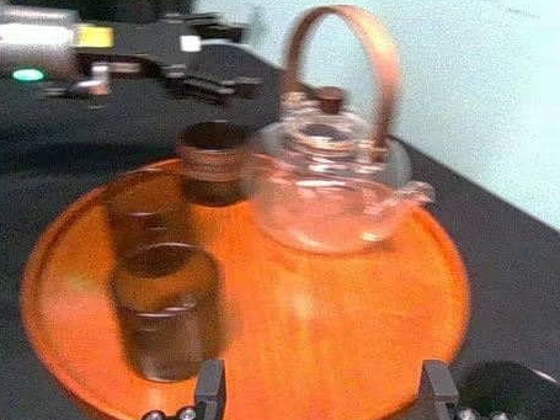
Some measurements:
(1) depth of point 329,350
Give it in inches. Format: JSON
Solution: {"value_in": 12.7}
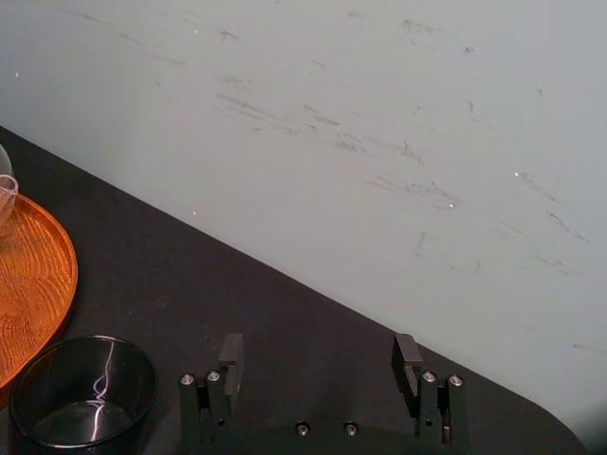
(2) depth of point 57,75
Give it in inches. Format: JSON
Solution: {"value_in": 17.9}
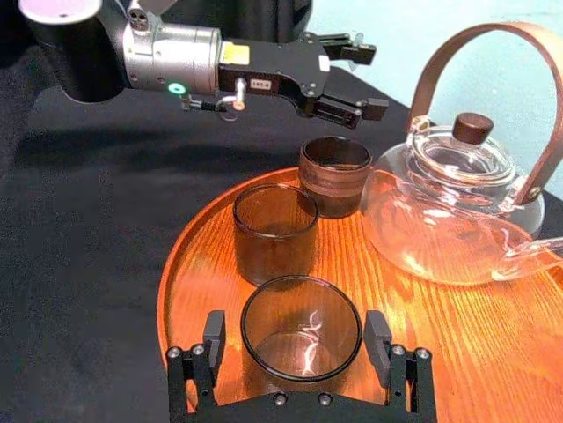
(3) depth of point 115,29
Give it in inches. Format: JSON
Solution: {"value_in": 10.8}
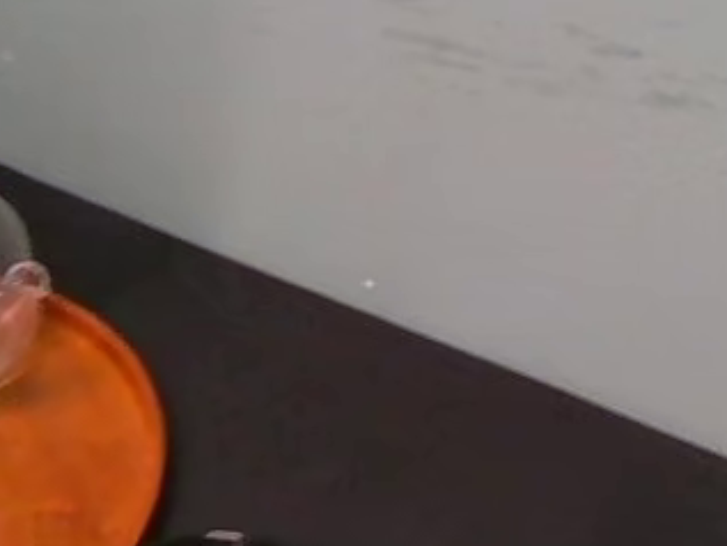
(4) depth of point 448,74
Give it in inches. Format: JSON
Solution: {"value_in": 18.0}
